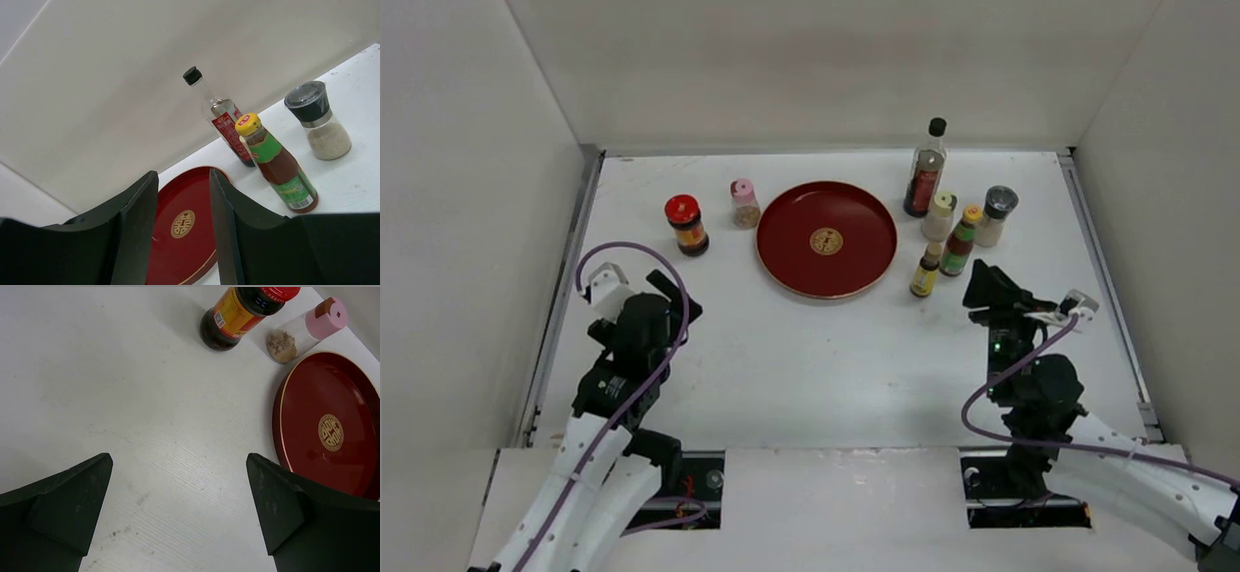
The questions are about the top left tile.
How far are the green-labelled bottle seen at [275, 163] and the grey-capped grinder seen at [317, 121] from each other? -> Roughly 115 millimetres in a straight line.
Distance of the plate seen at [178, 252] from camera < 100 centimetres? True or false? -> true
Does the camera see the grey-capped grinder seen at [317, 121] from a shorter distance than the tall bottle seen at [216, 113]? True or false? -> true
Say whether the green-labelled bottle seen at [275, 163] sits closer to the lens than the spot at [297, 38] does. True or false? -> true
